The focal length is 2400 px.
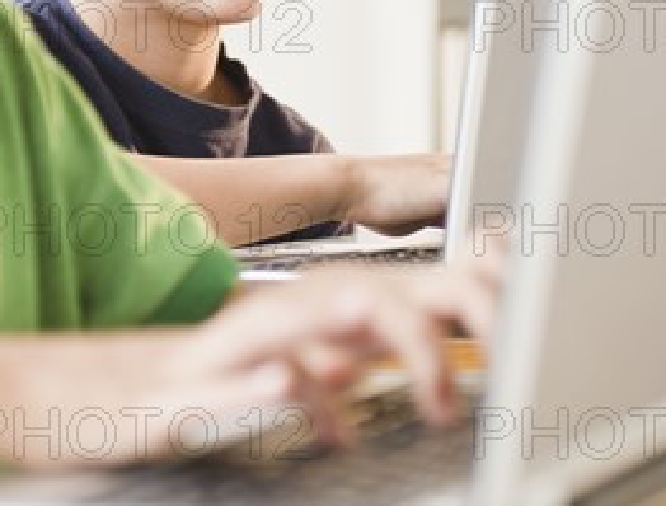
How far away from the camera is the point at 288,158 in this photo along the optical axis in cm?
187

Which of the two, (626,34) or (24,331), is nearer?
(626,34)

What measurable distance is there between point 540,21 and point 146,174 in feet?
1.07

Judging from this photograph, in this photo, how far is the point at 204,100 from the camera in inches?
84.9

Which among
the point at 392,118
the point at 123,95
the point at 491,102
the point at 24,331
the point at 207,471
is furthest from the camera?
the point at 392,118

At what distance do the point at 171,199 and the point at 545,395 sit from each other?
0.48 metres

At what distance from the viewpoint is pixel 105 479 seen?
0.85 m

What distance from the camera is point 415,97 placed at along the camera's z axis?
143 inches

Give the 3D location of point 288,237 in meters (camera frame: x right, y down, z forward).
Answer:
(-0.04, -0.01, 1.93)

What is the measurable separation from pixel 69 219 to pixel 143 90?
86 cm

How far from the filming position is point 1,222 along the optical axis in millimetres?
1131

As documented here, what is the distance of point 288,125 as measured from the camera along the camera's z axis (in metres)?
2.20

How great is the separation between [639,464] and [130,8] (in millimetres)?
1305

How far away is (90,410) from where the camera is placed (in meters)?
0.86

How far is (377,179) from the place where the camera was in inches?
73.6

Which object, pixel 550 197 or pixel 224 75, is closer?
pixel 550 197

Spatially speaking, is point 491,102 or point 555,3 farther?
point 491,102

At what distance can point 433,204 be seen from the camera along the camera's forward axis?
186cm

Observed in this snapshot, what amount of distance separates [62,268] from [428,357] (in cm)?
40

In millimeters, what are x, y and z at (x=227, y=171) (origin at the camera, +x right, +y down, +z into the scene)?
(-80, -62, 1822)

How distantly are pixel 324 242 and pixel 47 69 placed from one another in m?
0.67

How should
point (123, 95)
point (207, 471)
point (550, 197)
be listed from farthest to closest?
point (123, 95), point (207, 471), point (550, 197)

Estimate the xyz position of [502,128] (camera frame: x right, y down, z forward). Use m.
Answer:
(0.10, -0.08, 1.49)
